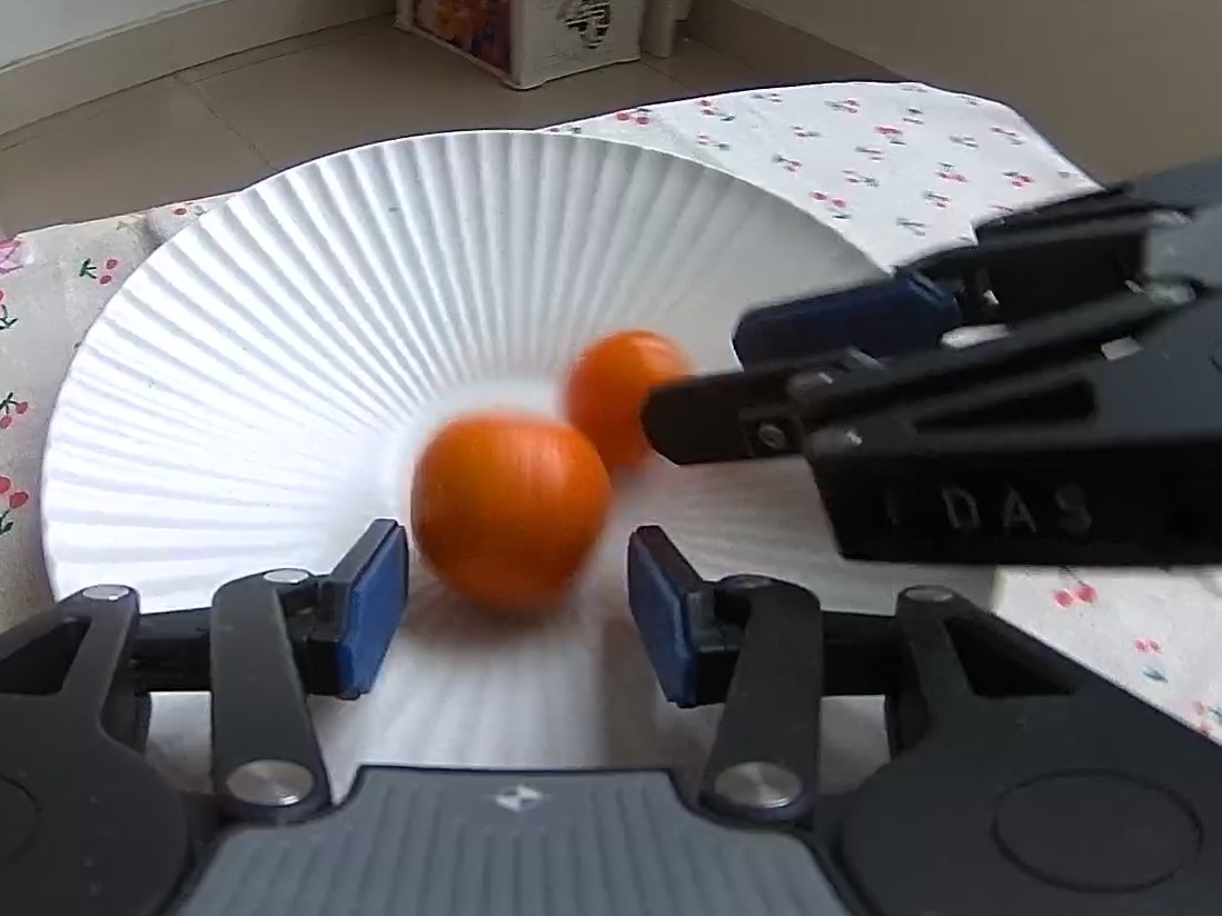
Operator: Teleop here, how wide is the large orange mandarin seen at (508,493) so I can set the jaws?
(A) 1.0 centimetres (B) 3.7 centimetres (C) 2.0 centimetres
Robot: (B)
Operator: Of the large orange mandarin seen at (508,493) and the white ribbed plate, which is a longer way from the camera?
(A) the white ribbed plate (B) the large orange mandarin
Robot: (A)
